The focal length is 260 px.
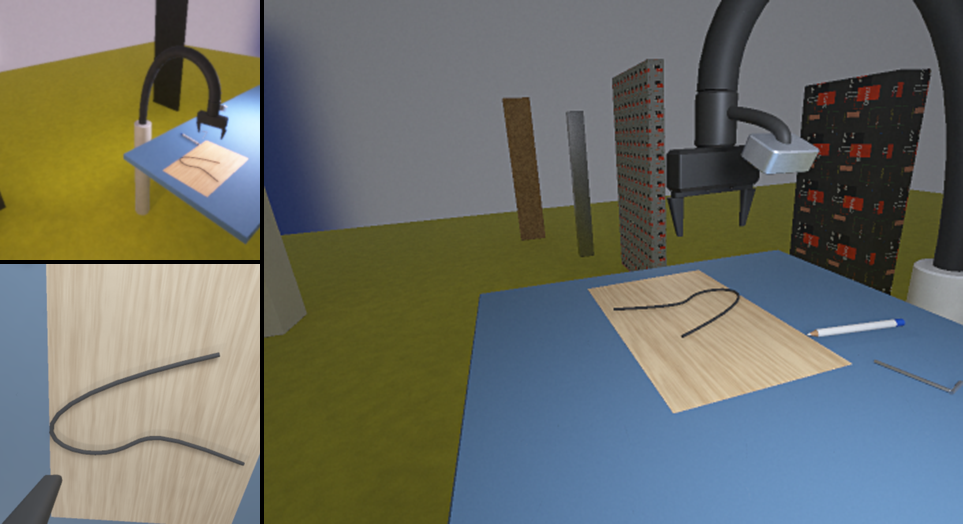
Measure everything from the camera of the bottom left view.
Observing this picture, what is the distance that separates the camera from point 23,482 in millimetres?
266

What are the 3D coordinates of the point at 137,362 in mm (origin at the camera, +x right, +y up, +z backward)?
(7, 26, -209)

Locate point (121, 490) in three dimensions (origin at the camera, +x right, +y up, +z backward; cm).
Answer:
(-0.9, -10.1, -26.9)

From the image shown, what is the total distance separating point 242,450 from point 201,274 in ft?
0.548

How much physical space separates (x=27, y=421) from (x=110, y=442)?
0.076m

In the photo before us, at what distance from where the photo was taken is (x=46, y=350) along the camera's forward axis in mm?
207

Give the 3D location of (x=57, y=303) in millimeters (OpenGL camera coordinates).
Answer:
(-53, 66, -191)

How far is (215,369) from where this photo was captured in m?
0.210

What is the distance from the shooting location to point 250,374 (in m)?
0.211

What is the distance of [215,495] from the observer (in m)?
0.270

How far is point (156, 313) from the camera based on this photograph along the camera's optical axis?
7.56 inches

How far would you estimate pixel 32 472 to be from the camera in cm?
26.0

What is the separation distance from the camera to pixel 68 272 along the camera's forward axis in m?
0.183

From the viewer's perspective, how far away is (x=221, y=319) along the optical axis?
0.192 meters
